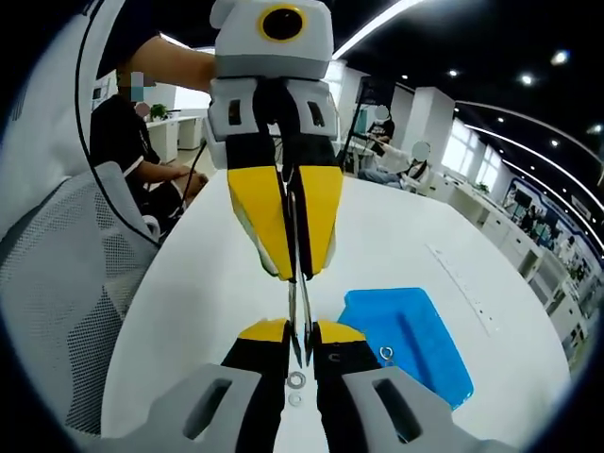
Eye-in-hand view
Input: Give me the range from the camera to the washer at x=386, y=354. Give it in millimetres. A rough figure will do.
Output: ~188 millimeters.
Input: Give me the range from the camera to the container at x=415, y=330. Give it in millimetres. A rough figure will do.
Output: ~212 millimeters.
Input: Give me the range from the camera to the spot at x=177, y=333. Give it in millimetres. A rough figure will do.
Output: ~161 millimeters.
